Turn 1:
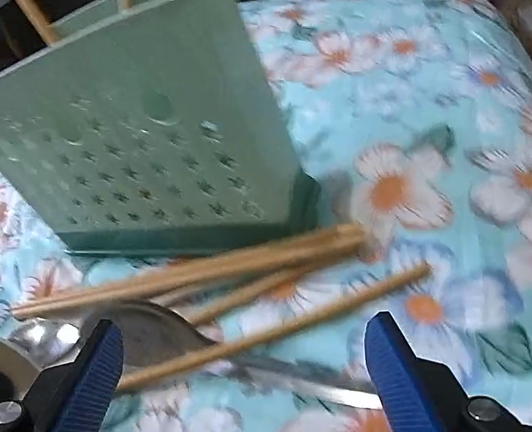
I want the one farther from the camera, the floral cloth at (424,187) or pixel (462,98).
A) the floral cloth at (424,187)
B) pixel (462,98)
B)
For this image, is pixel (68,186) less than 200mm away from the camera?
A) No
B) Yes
A)
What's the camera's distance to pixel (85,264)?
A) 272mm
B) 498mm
A)
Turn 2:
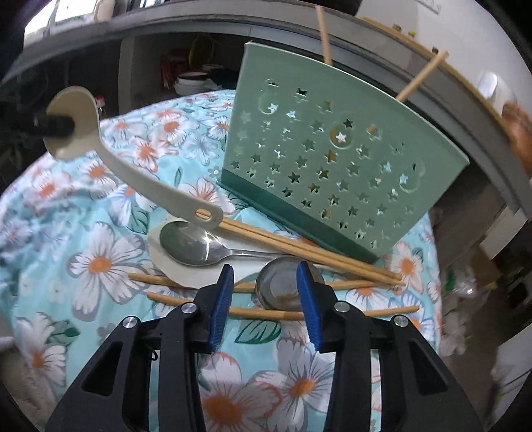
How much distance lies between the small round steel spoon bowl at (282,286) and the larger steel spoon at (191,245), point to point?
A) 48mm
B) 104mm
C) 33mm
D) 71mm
D)
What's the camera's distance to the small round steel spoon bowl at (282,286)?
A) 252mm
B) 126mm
B)
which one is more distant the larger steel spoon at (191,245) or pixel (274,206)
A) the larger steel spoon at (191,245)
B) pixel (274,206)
B)
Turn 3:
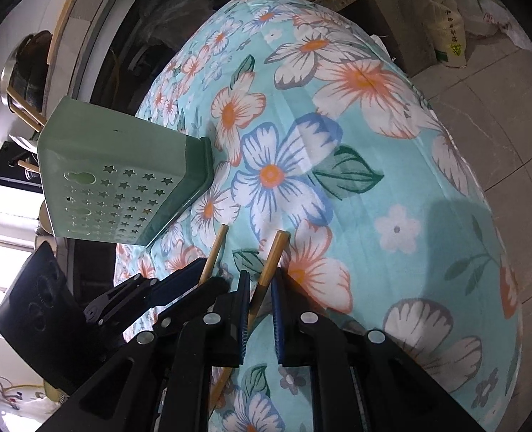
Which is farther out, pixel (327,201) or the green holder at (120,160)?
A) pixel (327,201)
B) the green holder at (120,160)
B)
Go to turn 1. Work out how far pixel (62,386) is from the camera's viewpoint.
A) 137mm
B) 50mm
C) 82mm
C)
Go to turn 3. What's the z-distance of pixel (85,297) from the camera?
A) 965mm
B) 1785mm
A)
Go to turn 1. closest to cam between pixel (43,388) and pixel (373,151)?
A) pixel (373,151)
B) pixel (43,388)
B)
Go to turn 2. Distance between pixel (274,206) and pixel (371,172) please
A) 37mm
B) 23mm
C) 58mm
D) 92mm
D)
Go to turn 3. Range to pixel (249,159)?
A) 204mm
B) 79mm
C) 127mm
C)
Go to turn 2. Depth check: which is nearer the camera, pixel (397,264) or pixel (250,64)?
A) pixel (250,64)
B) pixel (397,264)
A)
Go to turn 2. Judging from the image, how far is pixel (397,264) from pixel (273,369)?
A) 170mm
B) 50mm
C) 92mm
A)
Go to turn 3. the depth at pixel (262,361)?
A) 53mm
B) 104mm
B)
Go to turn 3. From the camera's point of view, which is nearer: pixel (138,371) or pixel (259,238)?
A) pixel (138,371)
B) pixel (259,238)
A)
